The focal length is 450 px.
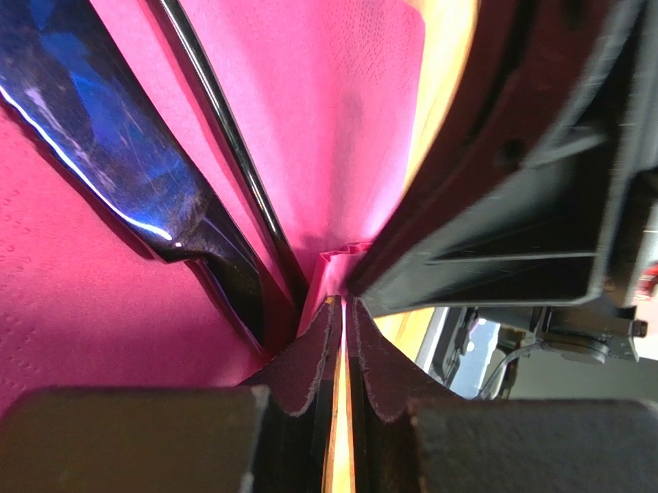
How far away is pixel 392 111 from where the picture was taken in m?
0.18

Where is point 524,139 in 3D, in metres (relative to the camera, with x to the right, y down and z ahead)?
(0.045, -0.025, 0.101)

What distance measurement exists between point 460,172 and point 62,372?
103 mm

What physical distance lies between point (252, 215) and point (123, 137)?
0.04 meters

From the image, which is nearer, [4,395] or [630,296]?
[4,395]

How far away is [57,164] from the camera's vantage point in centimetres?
7.1

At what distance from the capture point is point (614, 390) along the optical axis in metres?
3.78

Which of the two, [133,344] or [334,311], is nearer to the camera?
[133,344]

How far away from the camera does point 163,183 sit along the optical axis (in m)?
0.09

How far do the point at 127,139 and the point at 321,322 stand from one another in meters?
0.06

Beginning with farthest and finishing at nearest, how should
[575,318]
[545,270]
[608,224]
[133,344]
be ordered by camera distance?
[575,318], [545,270], [608,224], [133,344]

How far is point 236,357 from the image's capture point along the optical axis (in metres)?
0.12

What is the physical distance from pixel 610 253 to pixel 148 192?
0.12m

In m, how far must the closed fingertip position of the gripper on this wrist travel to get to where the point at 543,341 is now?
0.30

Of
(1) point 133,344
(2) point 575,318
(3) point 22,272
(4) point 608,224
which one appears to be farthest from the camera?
(2) point 575,318

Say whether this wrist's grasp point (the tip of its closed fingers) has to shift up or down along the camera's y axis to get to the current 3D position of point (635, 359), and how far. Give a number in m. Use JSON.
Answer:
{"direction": "down", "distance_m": 0.069}

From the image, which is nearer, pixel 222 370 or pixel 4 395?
pixel 4 395

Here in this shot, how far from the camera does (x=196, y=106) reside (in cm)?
9.2

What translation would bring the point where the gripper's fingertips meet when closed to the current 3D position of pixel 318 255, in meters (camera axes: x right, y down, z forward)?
(-0.008, -0.017, 0.001)

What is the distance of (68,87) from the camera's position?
2.69 inches

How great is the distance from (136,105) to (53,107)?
0.01 metres

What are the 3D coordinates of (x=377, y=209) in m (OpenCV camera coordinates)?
(0.021, -0.016, 0.192)

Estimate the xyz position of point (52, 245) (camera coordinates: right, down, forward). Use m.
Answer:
(-0.045, 0.000, 0.074)

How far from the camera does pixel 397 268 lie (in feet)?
0.45

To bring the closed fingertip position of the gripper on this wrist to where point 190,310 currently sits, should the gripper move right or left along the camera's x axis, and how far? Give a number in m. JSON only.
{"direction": "left", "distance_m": 0.037}

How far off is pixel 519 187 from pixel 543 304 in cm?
4.8

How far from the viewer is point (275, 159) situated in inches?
4.76
